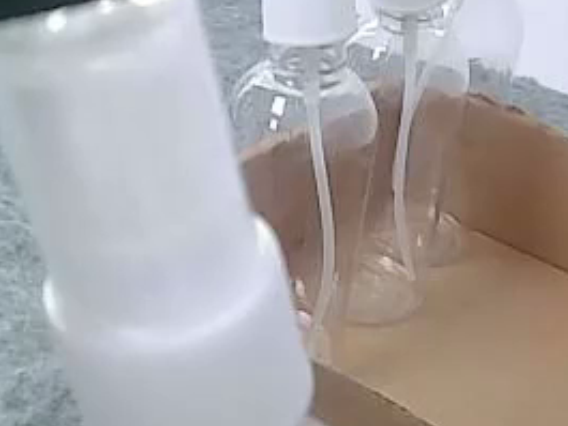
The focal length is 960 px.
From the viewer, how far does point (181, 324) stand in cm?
8.4

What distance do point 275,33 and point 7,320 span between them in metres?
0.133

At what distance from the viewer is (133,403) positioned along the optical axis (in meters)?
0.088

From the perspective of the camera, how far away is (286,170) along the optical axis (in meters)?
0.280

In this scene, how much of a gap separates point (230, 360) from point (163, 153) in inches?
0.87

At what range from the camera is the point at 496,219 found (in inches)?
14.32

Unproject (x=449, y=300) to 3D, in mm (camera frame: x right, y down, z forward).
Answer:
(57, 31, 336)

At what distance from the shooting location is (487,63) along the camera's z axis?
323mm

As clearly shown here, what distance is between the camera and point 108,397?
8.8 centimetres

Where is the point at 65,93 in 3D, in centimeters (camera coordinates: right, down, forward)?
(-1.6, -0.9, 7.2)

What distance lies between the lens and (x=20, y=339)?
0.987 ft

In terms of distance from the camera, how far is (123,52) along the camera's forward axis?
0.072 metres

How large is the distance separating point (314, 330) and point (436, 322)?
43 millimetres

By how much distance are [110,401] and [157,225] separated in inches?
0.78

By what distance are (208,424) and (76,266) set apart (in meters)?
0.021

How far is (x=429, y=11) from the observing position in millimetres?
272

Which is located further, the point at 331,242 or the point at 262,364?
the point at 331,242

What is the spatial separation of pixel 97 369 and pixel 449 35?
22.6 centimetres

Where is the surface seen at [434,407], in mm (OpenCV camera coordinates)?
(46, 59, 292)
